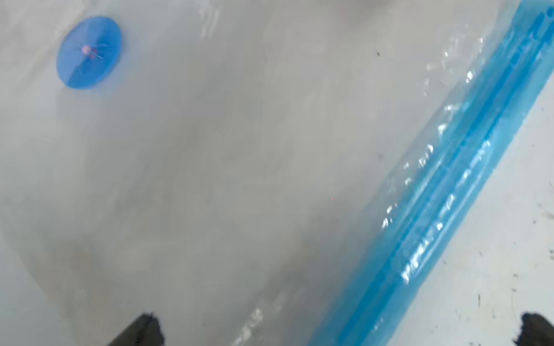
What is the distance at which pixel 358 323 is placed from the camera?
20.5 centimetres

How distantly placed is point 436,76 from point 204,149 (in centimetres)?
14.9

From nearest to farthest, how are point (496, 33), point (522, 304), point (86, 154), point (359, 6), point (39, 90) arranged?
1. point (522, 304)
2. point (496, 33)
3. point (359, 6)
4. point (86, 154)
5. point (39, 90)

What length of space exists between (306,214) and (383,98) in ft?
0.252

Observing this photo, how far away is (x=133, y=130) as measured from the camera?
286mm

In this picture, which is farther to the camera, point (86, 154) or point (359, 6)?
point (86, 154)

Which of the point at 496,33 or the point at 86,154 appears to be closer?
the point at 496,33

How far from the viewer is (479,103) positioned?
0.648ft

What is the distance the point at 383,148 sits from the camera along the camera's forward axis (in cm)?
22.0

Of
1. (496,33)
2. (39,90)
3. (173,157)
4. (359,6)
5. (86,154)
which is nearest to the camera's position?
(496,33)

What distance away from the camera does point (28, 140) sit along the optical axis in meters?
0.319

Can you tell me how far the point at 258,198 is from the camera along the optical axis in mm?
244

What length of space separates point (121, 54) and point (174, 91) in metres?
0.058

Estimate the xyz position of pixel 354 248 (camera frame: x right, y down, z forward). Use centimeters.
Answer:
(4.3, 3.7, 21.9)

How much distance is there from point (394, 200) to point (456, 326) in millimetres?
63

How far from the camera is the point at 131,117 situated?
289 millimetres

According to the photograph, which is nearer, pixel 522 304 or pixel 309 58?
pixel 522 304

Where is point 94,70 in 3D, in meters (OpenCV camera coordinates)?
(-0.127, -0.070, 0.299)

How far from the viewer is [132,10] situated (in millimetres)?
307

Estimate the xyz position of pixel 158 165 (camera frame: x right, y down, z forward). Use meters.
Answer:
(-0.074, -0.007, 0.273)

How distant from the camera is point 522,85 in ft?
0.617

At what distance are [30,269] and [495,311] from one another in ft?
0.921
